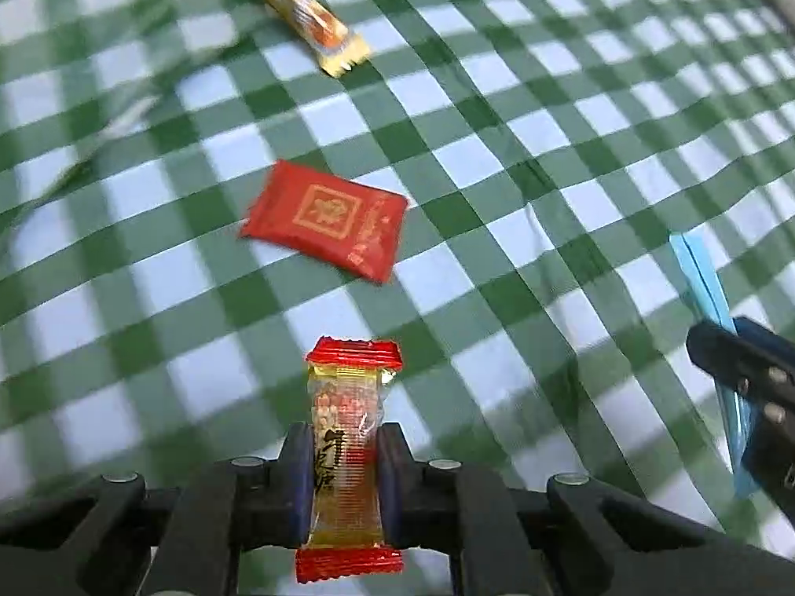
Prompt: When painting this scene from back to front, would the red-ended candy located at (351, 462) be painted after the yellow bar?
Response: yes

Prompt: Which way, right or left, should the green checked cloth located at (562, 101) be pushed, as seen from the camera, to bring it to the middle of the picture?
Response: left

